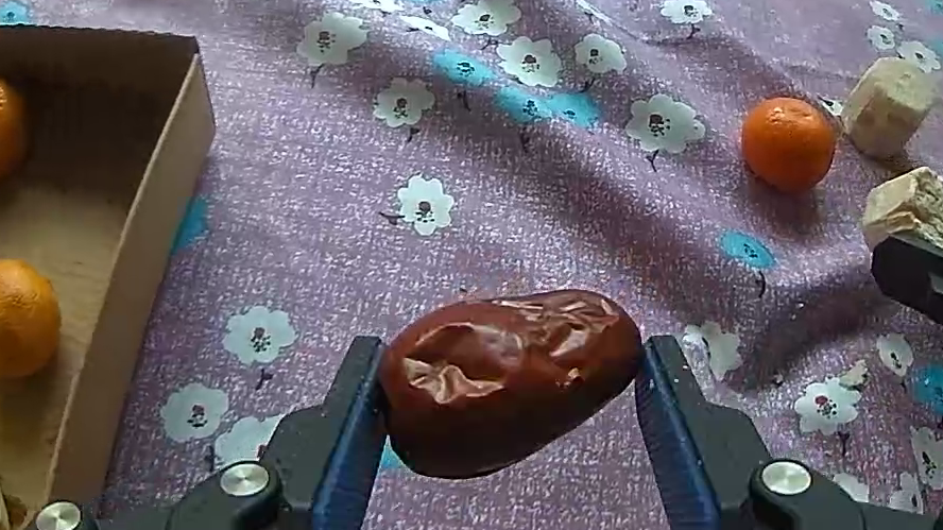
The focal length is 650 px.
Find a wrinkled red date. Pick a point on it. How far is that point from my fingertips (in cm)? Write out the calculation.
Where the fingertips would meet: pixel (514, 353), depth ≈ 13.1 cm
Wrinkled red date: pixel (510, 380), depth ≈ 9.7 cm
Forward = object depth - fingertip depth = 9.7 - 13.1 = -3.4 cm
Right of the fingertips ≈ -0.1 cm
Down from the fingertips ≈ -0.4 cm
Straight-line distance = √(forward² + right² + down²) = √((-3.4)² + (-0.1)² + (-0.4)²) = 3.4 cm
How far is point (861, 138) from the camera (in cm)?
24.0
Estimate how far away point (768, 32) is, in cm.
28.3
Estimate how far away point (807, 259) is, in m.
0.20
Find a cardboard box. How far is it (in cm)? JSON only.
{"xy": [152, 199], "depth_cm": 15.5}
